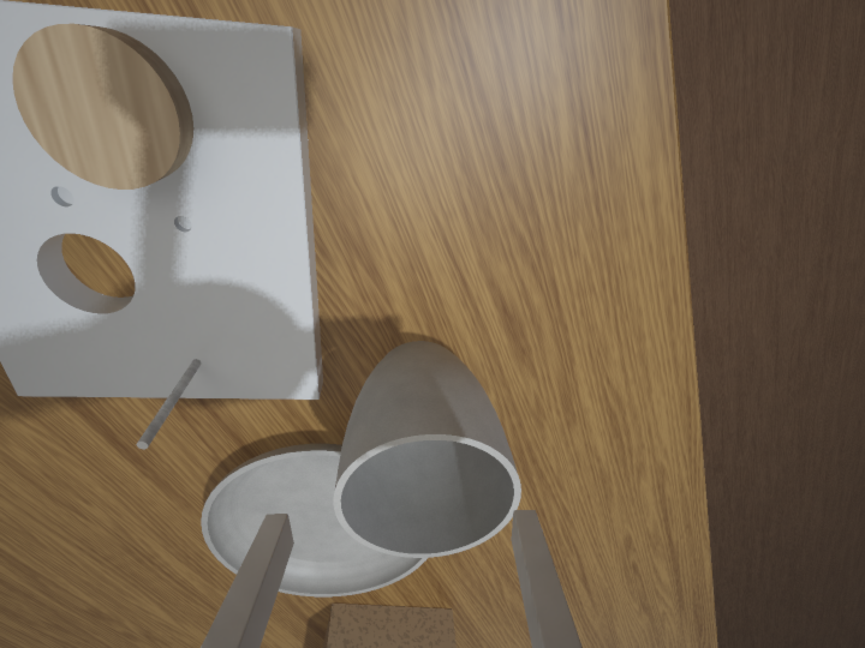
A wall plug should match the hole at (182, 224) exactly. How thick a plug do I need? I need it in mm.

Approximately 7 mm

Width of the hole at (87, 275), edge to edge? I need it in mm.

Approximately 40 mm

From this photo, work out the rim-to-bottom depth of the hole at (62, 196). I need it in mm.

Approximately 4 mm

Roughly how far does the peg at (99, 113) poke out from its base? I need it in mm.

Approximately 13 mm

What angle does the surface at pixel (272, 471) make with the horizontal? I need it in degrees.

Approximately 0 deg

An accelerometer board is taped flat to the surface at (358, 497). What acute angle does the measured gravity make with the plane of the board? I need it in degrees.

Approximately 2 deg

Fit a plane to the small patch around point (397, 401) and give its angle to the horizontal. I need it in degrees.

Approximately 88 deg

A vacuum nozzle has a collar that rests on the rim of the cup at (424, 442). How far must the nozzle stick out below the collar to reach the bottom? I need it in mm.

Approximately 86 mm

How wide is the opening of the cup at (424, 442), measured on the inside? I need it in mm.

Approximately 74 mm

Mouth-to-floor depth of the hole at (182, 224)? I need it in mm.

Approximately 4 mm

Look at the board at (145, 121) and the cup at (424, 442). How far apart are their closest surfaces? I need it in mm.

Approximately 25 mm

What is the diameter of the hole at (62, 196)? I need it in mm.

Approximately 9 mm

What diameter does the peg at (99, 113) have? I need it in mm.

Approximately 53 mm

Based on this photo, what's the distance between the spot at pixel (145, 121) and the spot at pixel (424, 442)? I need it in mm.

Approximately 200 mm

